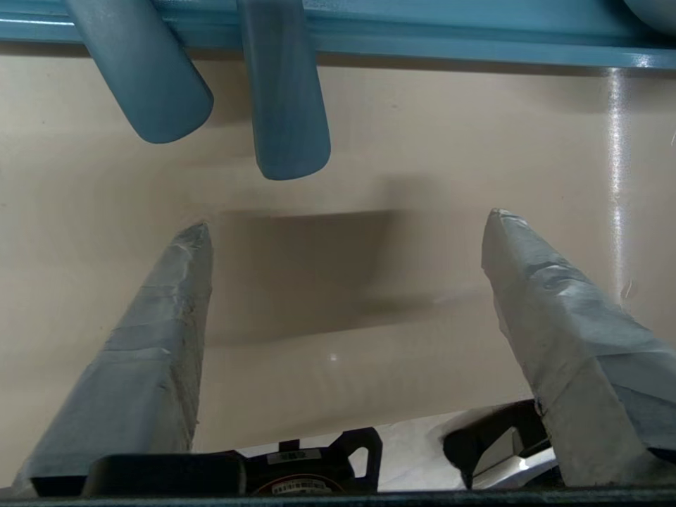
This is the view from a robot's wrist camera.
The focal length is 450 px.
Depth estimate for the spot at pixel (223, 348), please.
20.9 centimeters.
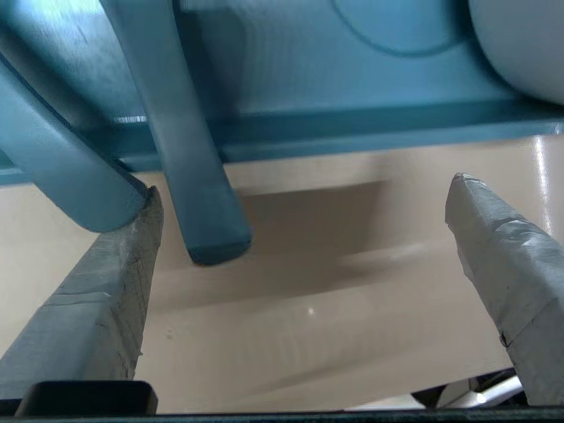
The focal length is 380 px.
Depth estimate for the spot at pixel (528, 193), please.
20.8 centimeters.
